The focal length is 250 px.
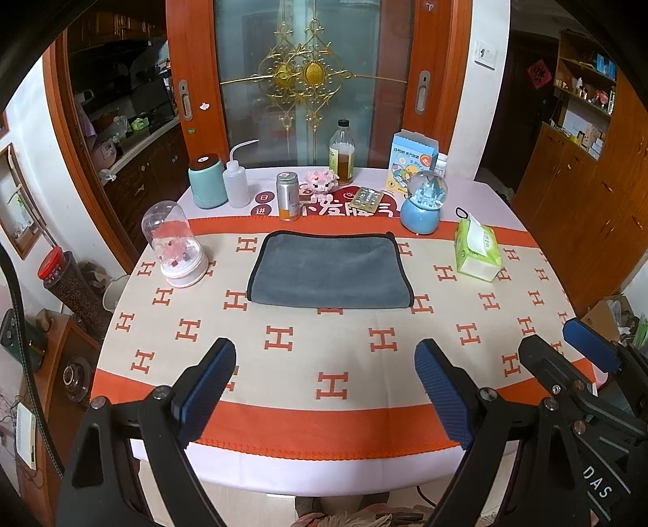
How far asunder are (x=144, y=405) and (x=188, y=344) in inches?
14.79

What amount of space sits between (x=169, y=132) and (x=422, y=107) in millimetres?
1820

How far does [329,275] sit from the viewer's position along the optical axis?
0.477 meters

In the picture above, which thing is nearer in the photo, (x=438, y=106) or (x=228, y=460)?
(x=228, y=460)

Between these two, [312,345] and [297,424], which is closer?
[297,424]

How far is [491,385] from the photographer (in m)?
0.334

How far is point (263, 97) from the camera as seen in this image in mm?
650

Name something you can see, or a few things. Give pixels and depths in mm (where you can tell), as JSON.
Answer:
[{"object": "glass dome", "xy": [175, 247]}, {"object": "grey towel", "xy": [330, 272], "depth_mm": 483}, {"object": "tissue pack", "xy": [476, 253], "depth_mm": 458}]

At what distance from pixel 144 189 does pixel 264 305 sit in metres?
1.524

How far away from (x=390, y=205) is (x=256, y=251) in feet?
1.255

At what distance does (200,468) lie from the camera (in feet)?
0.822

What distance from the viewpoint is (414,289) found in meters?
0.472

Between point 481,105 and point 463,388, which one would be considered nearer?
point 463,388

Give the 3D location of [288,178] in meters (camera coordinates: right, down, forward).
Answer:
(-0.075, -0.216, 0.528)

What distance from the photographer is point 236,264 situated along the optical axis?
0.507 meters

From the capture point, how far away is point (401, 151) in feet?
1.998

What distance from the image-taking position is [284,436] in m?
0.299

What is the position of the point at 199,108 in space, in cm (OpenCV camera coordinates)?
(-41.6, -56.3, 62.9)
